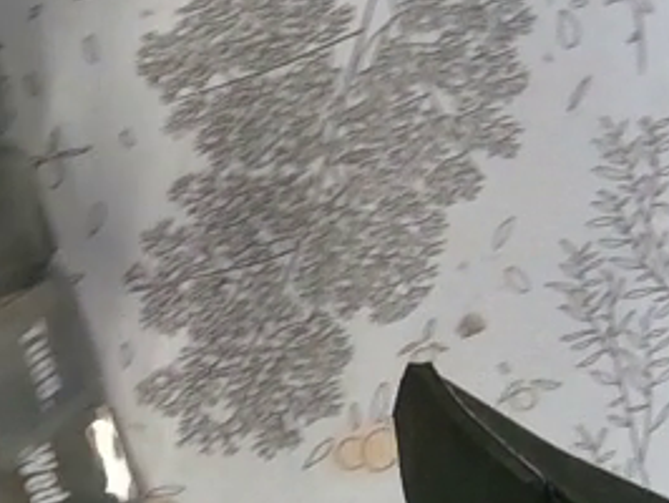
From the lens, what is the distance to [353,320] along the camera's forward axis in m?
0.241

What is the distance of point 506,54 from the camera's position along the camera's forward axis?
23.9cm

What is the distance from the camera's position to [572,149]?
24.7 centimetres

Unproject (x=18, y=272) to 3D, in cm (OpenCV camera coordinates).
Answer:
(-6.5, 0.4, 19.7)

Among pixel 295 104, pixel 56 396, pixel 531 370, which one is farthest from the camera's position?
pixel 531 370

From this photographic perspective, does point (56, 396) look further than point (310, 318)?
No

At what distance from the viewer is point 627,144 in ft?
0.822

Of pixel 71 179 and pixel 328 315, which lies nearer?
pixel 71 179

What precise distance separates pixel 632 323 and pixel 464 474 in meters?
0.149

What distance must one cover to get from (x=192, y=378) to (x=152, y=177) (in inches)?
1.92

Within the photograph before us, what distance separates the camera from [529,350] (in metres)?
0.253

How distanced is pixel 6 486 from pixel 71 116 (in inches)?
3.25

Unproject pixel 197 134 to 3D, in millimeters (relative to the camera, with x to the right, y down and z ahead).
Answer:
(-31, -27, 224)

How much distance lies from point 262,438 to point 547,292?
0.077 meters

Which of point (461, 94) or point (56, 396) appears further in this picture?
point (461, 94)

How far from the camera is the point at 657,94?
0.822ft

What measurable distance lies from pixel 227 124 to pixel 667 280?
116 millimetres

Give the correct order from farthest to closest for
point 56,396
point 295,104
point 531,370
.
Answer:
point 531,370
point 295,104
point 56,396

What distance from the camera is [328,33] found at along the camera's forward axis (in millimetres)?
228

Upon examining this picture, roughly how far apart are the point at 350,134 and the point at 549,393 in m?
0.082

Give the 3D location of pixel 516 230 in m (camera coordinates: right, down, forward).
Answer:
(0.042, -0.005, 0.247)

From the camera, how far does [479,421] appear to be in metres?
0.124

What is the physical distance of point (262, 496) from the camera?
242 millimetres
